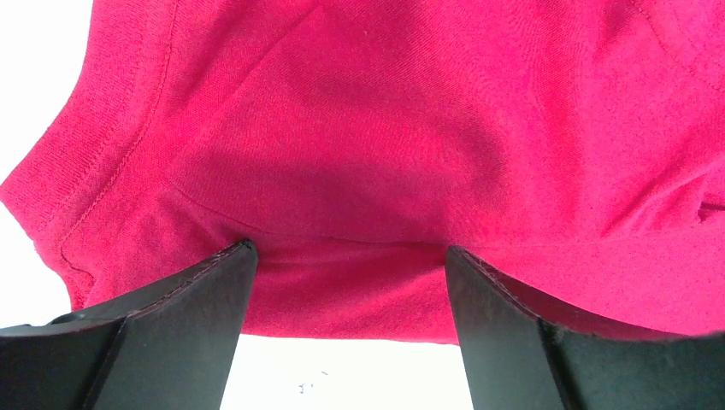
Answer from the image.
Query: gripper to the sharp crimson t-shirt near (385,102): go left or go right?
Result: Right
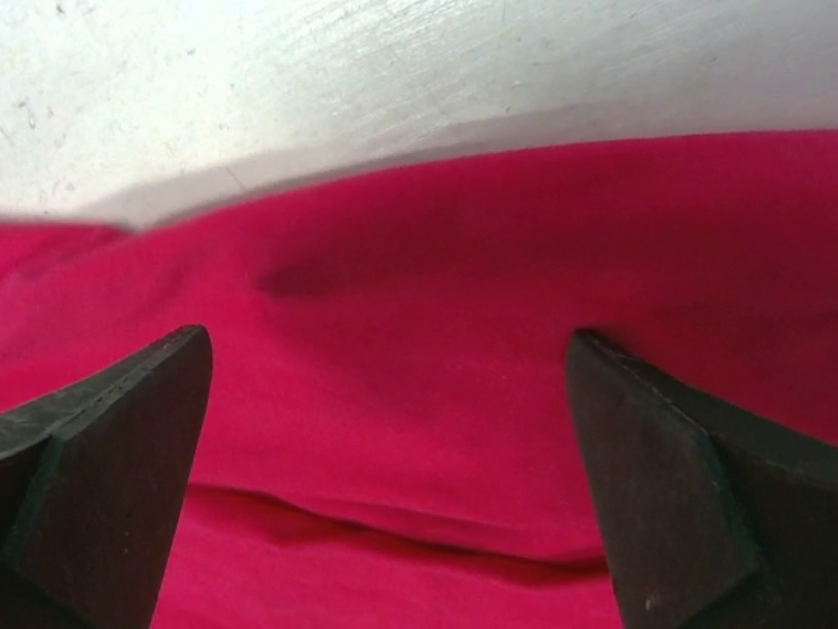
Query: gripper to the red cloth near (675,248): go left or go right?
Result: Right
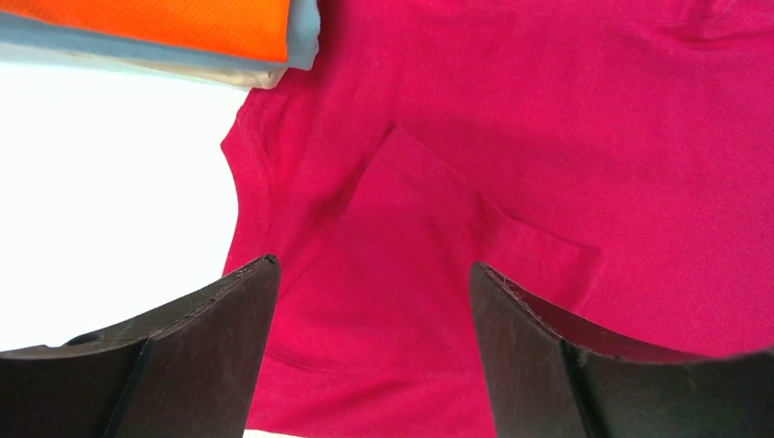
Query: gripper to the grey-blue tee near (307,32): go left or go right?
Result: Left
